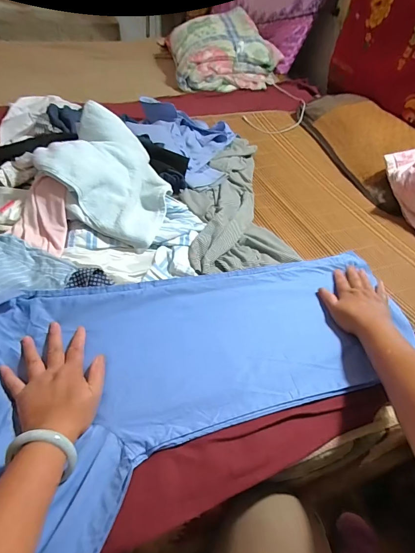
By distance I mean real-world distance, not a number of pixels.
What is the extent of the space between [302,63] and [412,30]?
637mm

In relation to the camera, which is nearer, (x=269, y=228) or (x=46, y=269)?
(x=46, y=269)

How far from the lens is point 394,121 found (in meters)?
1.03

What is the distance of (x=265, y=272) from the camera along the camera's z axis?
646 mm

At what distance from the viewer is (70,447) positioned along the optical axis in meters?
0.37

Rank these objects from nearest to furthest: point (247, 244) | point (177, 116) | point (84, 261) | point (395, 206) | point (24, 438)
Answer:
1. point (24, 438)
2. point (84, 261)
3. point (247, 244)
4. point (395, 206)
5. point (177, 116)

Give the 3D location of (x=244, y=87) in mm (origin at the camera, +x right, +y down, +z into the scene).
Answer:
(156, -803, 1388)

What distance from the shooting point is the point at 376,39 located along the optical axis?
1.13m

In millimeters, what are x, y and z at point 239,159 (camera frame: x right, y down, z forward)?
(95, -349, 974)

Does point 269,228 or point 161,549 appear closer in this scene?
point 161,549

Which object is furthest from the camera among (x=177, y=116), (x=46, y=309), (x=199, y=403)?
(x=177, y=116)

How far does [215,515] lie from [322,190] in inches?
31.17

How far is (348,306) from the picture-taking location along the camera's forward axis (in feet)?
1.84

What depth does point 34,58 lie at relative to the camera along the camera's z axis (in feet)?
4.87

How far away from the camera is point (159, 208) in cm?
71.4

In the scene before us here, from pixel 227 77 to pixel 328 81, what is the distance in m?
0.45

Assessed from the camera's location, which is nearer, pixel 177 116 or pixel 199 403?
pixel 199 403

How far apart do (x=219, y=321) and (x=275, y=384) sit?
0.13 m

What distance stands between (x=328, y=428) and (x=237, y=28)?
1.58 meters

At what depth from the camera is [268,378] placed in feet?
1.59

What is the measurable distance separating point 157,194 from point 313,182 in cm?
48.0

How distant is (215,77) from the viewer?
4.338ft

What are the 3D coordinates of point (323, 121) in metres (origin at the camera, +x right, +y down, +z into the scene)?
(0.401, -0.536, 1.127)
